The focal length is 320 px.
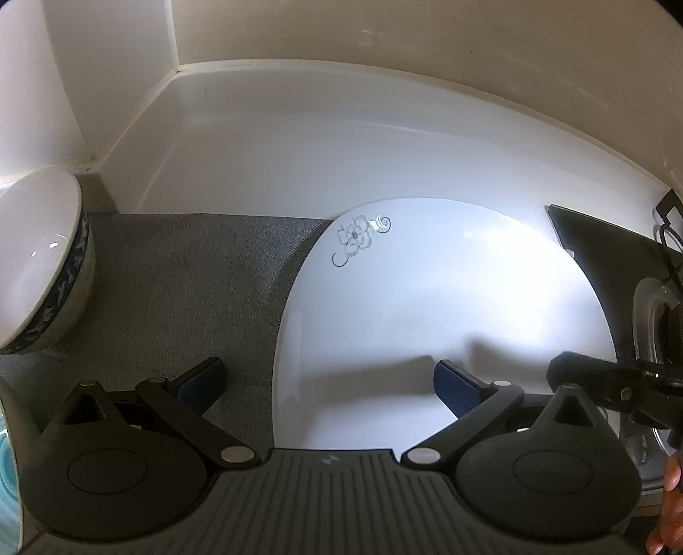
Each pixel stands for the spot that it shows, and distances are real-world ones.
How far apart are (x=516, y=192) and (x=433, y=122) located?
10.4 centimetres

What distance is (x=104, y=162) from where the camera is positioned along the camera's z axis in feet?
0.55

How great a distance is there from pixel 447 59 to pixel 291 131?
0.533 feet

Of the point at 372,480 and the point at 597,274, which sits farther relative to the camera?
the point at 597,274

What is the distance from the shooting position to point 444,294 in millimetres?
183

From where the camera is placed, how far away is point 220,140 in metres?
0.25

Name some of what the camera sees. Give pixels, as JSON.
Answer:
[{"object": "patterned bowl", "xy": [42, 261]}]

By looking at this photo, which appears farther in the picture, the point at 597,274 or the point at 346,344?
the point at 597,274

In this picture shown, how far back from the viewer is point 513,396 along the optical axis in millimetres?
81

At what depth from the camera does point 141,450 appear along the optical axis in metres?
0.06

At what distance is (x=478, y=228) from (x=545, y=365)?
0.322 feet

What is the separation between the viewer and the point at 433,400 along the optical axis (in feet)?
0.49

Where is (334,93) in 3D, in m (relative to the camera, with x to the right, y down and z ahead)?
(0.004, -0.178, 0.252)

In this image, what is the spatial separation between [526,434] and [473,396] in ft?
0.14

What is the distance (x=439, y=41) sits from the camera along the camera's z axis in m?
0.21

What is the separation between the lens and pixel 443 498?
4.6cm

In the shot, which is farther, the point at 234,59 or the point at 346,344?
the point at 234,59

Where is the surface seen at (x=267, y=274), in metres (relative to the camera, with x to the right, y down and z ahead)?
(-0.036, -0.008, 0.182)
